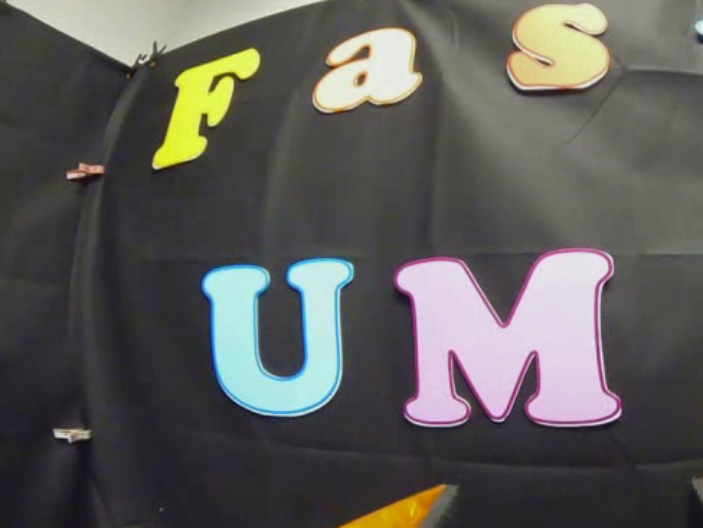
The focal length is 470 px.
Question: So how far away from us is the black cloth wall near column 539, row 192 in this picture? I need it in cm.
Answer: 68.6 cm

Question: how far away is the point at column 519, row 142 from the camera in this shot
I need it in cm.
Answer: 71.7 cm

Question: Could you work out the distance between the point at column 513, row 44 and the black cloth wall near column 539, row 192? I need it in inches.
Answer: 14.0 in

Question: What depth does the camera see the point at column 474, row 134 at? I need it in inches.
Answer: 29.4 in

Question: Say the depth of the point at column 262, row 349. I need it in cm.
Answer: 85.7 cm

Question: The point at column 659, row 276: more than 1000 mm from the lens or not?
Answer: no

